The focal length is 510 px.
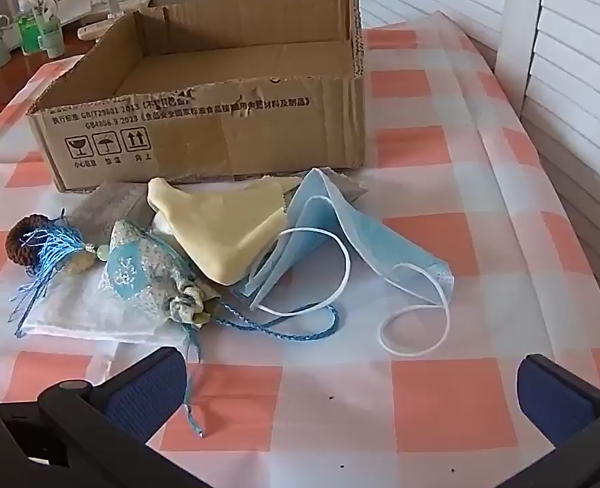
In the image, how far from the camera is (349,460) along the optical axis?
0.695 ft

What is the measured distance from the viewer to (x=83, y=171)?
376mm

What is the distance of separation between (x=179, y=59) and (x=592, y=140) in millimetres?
435

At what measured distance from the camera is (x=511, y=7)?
1.456 feet

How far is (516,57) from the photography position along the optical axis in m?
0.47

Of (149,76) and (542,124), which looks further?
(149,76)

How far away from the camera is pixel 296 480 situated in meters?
0.21

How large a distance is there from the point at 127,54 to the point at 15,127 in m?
0.15

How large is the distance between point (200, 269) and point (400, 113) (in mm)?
242

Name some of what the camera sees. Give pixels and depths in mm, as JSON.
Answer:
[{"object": "face masks", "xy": [364, 232], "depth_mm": 279}]

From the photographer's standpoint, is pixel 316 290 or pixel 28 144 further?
pixel 28 144

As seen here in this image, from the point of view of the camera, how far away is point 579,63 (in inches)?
15.39

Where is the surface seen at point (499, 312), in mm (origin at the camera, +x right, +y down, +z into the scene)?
(110, 38, 269)

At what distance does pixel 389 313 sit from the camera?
27.7 cm

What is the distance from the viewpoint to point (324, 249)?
0.32 m

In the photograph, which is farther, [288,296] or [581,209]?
[581,209]

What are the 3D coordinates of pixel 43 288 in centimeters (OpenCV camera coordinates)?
(-16.7, 2.9, 30.6)

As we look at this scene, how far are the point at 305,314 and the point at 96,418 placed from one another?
0.696ft
